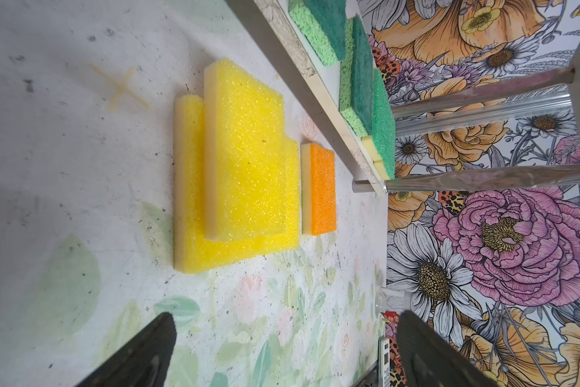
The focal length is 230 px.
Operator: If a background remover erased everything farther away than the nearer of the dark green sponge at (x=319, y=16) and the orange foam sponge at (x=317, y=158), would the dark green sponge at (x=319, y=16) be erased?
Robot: No
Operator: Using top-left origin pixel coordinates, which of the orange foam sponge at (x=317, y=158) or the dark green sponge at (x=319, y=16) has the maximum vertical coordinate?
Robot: The orange foam sponge
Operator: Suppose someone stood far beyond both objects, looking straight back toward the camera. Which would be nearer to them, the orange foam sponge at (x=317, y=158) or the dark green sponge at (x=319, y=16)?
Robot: The orange foam sponge
